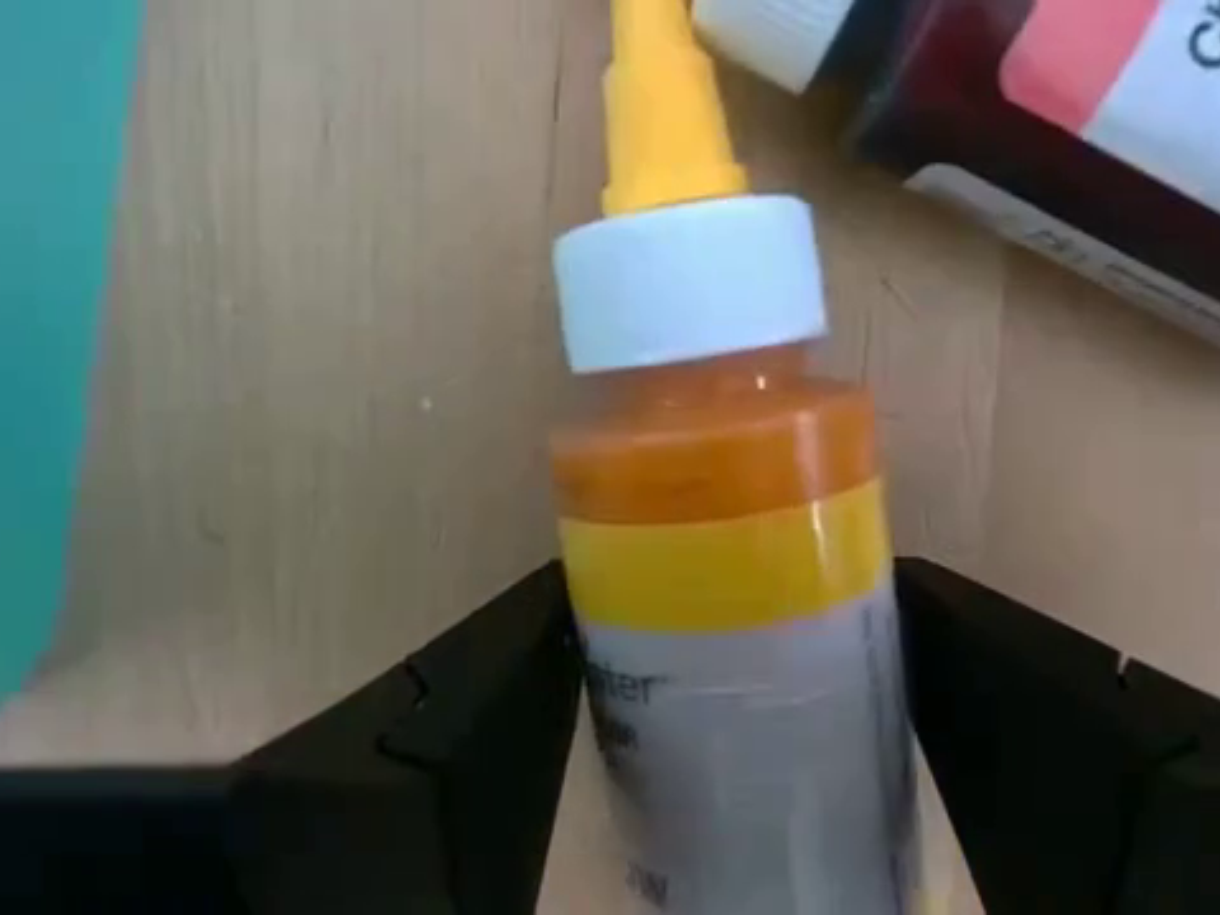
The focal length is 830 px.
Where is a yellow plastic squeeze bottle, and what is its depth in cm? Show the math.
Pixel: (718, 466)
Edges: (557, 479), (875, 444)
Size in the image = √((875 - 557)² + (479 - 444)²) = 320 px
Real size ≈ 3.1 cm
Depth = focal length × real size / size in the image = 830 × 3.1 / 320 = 8.0 cm
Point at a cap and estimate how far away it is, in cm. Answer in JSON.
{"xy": [791, 41], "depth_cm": 7.7}
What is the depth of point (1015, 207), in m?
0.081
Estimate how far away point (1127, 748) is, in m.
0.061
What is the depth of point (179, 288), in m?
0.090
